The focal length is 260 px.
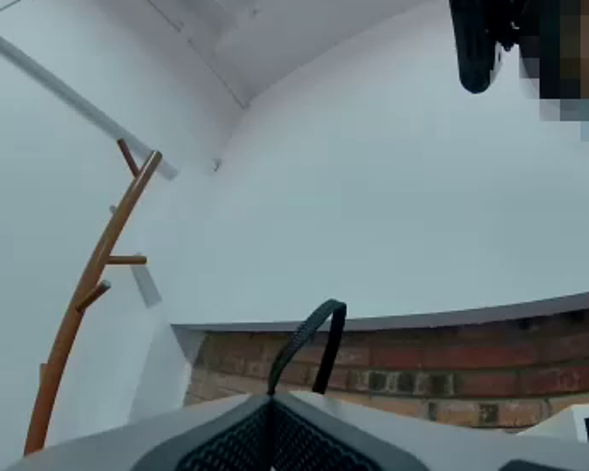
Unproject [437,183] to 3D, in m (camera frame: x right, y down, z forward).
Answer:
(0.338, -0.127, 0.583)

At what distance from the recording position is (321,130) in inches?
39.77

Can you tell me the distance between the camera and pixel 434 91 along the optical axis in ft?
2.536

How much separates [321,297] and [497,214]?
413mm

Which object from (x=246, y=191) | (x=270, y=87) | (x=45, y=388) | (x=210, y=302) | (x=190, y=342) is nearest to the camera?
(x=45, y=388)

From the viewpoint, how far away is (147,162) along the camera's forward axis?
1.792 ft

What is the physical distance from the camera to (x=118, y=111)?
991 millimetres

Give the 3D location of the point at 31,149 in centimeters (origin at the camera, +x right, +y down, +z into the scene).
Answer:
(-97.6, -37.2, 67.9)

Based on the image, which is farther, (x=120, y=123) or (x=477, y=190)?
(x=120, y=123)

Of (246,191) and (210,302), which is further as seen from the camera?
(246,191)

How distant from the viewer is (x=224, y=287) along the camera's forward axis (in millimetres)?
802

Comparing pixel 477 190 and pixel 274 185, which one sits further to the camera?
pixel 274 185

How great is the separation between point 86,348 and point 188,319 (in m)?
0.410

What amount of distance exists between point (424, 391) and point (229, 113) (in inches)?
69.99

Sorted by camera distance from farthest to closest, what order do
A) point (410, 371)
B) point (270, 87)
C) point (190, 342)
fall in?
point (270, 87) > point (190, 342) > point (410, 371)

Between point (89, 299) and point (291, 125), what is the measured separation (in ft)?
3.638

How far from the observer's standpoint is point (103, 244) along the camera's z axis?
1.348 feet

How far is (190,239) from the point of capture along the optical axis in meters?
1.076

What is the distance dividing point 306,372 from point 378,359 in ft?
0.642

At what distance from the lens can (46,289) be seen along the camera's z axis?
2.082 ft

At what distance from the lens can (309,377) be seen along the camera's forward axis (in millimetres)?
606

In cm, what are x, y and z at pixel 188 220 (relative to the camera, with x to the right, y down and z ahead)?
(-47.3, -7.3, 109.9)

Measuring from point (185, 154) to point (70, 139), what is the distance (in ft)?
1.844
